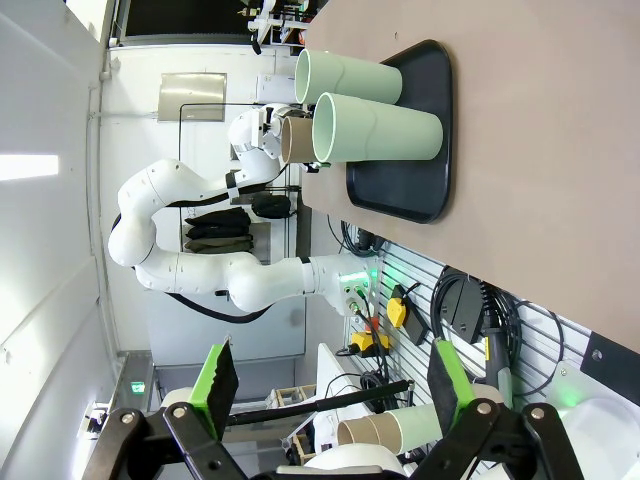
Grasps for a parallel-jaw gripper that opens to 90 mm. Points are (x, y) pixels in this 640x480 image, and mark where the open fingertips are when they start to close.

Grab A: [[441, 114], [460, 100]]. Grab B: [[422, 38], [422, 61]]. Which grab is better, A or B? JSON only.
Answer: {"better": "B", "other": "blocked"}

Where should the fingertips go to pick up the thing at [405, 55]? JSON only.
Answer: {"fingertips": [[425, 64], [426, 33]]}

